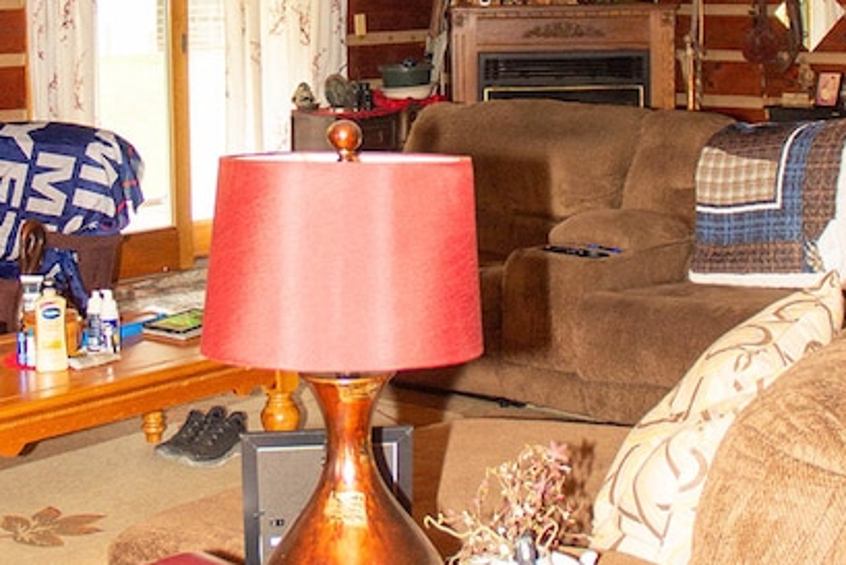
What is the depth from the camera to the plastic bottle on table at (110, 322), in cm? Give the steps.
Edges: (108, 289), (113, 354)
Actual size parallel to the image plane: about 19.4 cm
Apparent size = sqrt((113 - 108)^2 + (354 - 289)^2) = 65 px
Focal length: about 1620 px
Distance = focal length * actual size / apparent size = 1620 * 19.4 / 65 = 483.5 cm
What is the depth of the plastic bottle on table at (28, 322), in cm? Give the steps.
Edges: (31, 273), (25, 369)
Actual size parallel to the image plane: about 28.2 cm
Apparent size = sqrt((31 - 25)^2 + (369 - 273)^2) = 96 px
Distance = focal length * actual size / apparent size = 1620 * 28.2 / 96 = 475.9 cm
